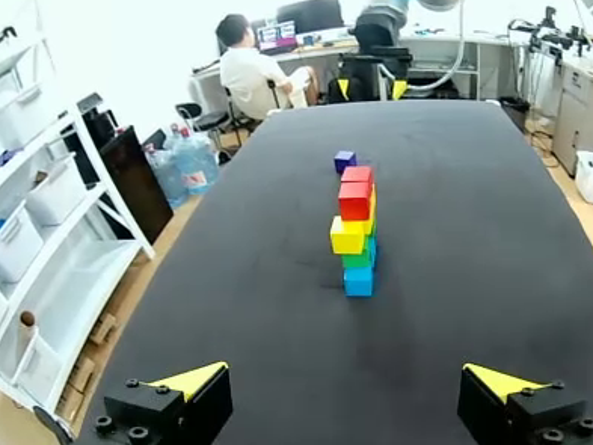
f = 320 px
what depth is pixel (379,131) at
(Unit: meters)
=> Around 0.70 m.
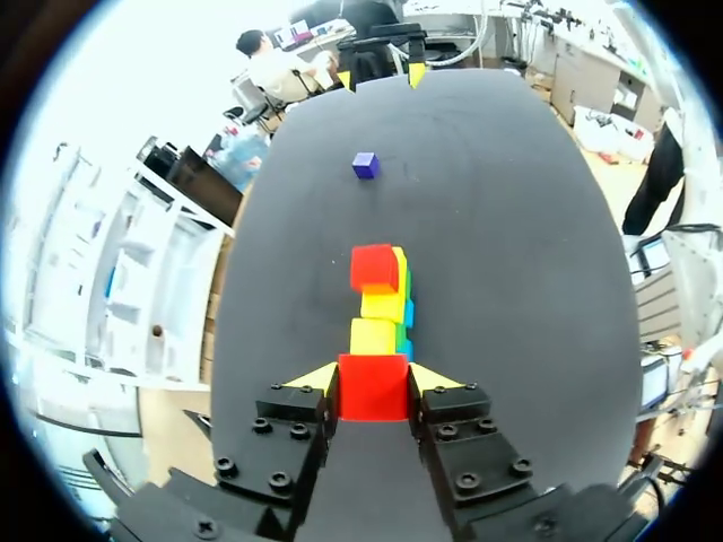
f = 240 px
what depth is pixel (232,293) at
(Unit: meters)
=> Around 0.37 m.
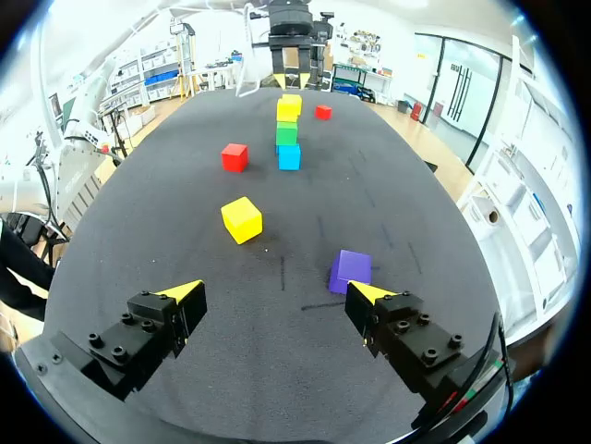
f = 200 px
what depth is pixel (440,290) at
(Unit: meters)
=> Around 0.16 m.
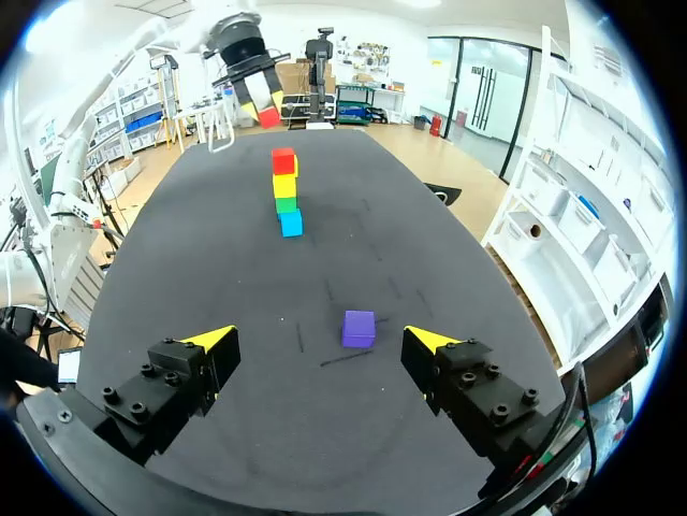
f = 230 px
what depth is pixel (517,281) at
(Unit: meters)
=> Around 1.13 m.
